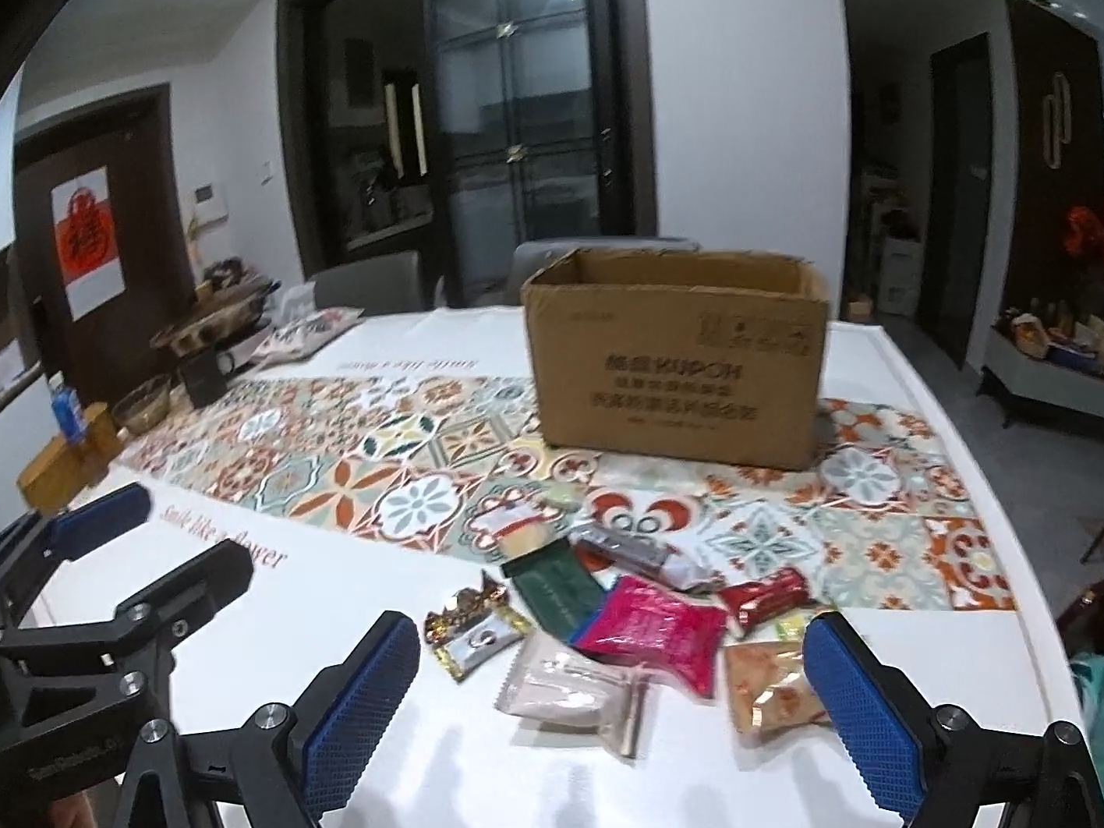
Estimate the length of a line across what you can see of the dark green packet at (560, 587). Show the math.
Actual span ≈ 4.6 cm
Edge pixels: (528, 613), (586, 568)
Span in pixels = √((586 - 528)² + (613 - 568)²) = 73 px
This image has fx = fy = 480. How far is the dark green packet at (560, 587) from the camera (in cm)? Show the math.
Distance = focal length · actual span / span in pixels = 480 · 4.6 / 73 = 30.2 cm
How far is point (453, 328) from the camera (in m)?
0.758
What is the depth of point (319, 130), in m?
1.441
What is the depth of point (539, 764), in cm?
20.7
